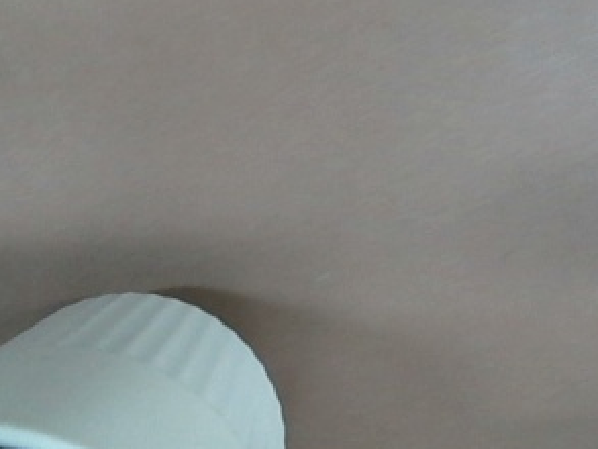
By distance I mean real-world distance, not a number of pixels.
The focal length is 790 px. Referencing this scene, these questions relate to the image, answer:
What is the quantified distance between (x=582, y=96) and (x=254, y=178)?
8.7 centimetres

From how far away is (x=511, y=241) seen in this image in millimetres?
205

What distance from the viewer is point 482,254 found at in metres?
0.21

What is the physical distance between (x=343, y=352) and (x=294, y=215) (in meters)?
0.04

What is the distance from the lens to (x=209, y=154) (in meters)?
0.21

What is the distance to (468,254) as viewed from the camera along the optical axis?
0.676 feet

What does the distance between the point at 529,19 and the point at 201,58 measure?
84 millimetres

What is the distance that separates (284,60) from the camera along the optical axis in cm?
20.4

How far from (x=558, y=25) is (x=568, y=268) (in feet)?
0.20

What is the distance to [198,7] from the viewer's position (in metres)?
0.20

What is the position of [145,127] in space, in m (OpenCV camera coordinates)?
(-0.040, -0.025, 0.208)

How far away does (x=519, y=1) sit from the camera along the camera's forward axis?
0.653 feet

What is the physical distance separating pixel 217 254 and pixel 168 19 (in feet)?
0.20

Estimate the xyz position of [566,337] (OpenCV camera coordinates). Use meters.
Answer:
(0.071, 0.030, 0.206)

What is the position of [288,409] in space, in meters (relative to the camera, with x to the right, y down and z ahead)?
(-0.003, 0.050, 0.213)

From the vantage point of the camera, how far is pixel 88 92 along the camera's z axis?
20.8 centimetres

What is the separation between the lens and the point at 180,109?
8.15 inches

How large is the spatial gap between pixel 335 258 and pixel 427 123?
0.04 metres
